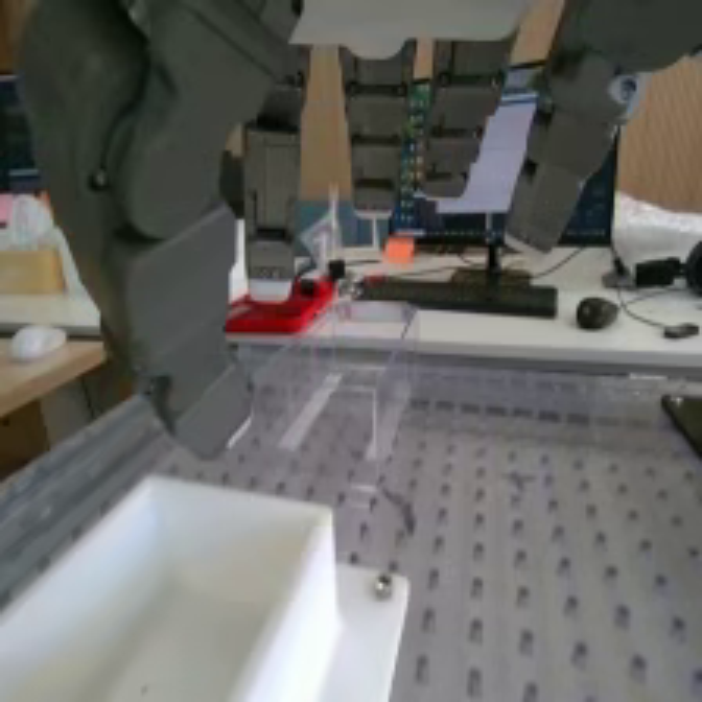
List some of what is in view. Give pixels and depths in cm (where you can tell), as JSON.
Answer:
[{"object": "clear plastic box", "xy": [336, 393]}, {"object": "white container", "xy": [321, 571], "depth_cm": 19.0}]

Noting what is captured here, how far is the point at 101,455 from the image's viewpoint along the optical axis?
0.370 metres

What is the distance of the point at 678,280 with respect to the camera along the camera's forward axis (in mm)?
1015

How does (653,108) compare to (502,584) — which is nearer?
(502,584)

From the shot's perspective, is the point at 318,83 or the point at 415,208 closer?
the point at 415,208

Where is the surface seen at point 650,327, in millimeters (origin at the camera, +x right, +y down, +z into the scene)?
(539, -31, 779)

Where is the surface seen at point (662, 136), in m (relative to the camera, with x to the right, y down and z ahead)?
(1.548, -0.810, 2.143)

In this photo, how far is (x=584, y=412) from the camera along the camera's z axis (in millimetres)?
393

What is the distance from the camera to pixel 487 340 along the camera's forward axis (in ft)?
2.511

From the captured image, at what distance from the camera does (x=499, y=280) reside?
1.044 m

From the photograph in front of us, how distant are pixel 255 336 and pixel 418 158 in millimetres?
561

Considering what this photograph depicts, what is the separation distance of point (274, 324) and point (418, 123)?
56.7cm

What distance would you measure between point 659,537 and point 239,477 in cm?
28.9

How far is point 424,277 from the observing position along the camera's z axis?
1166mm

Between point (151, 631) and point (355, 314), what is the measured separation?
0.323 meters

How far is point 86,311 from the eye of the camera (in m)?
1.034

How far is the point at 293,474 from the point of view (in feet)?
1.089

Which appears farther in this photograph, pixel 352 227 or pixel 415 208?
pixel 352 227
